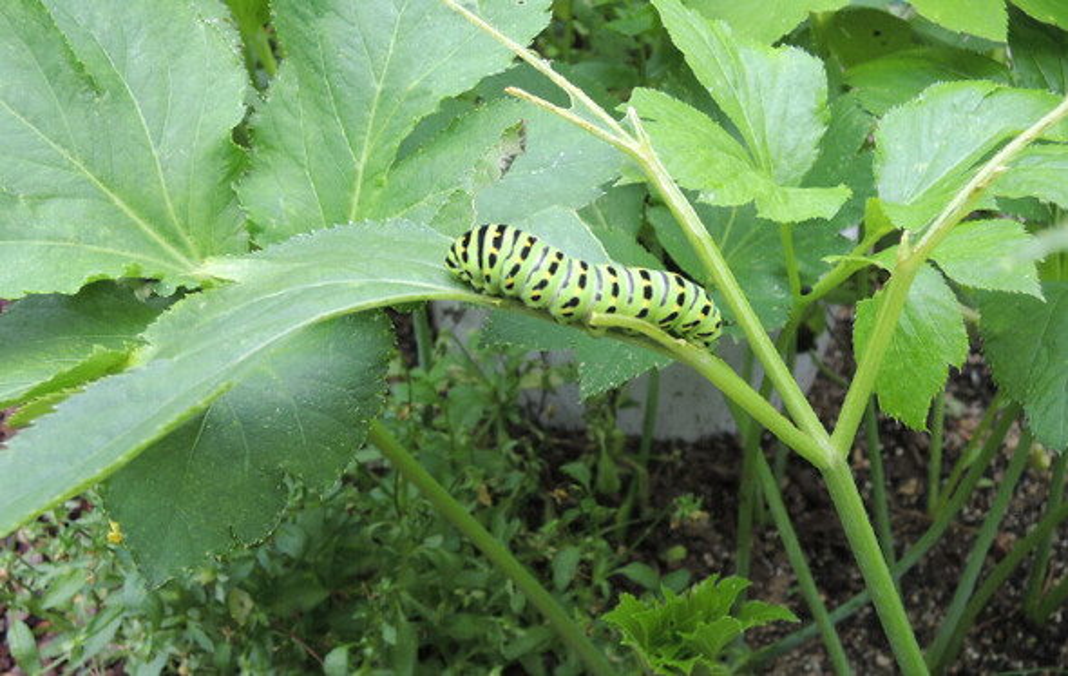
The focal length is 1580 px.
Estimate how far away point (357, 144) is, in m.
0.28
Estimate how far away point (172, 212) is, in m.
0.27
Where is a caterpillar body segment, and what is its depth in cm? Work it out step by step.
Position in the image: (580, 283)
Edges: (449, 251), (721, 319)
Size in the image = sqrt((721 - 449)^2 + (319 - 251)^2) = 280 px
Actual size: about 4.2 cm
Distance from the camera = focal length * actual size / size in the image = 1580 * 4.2 / 280 = 23.7 cm
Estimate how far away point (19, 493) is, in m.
0.20
